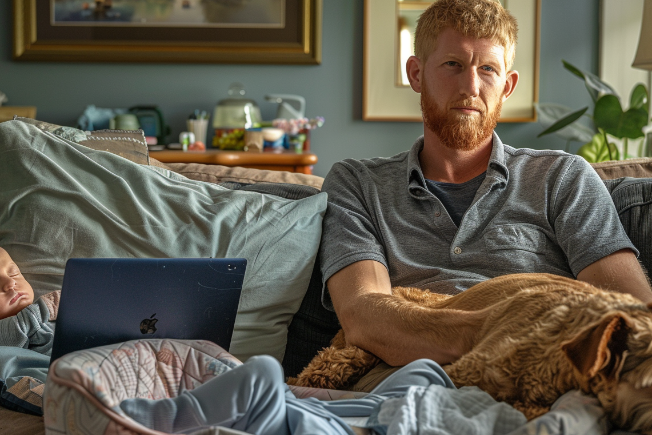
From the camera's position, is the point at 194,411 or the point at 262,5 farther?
the point at 262,5

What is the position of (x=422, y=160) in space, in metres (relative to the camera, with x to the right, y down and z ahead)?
(0.24, -0.14, 1.64)

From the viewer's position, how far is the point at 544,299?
963 millimetres

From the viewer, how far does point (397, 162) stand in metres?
1.65

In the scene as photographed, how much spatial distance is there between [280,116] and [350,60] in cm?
49

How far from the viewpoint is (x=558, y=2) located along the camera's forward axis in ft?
11.0

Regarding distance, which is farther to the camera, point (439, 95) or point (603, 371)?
point (439, 95)

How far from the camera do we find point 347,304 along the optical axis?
1288mm

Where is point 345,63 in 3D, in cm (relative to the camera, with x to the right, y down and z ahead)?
(10, -79, 339)

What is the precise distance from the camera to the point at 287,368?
1.48 meters

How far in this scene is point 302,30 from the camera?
3319 mm

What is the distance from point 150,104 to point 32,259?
2110 millimetres

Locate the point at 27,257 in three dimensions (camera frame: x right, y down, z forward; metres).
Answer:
(-0.64, 0.09, 1.41)

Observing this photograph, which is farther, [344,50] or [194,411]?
[344,50]

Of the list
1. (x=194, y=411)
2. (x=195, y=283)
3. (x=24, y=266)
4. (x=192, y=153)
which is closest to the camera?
(x=194, y=411)

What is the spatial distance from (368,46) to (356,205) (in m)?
2.00

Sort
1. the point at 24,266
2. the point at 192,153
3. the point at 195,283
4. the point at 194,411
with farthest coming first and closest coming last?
the point at 192,153, the point at 24,266, the point at 195,283, the point at 194,411

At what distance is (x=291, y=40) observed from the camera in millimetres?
3339

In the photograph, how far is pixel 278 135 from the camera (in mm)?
3127

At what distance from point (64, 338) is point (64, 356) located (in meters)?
0.13

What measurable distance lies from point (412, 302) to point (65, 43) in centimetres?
274

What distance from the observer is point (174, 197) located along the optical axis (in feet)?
4.96

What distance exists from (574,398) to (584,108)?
8.58ft
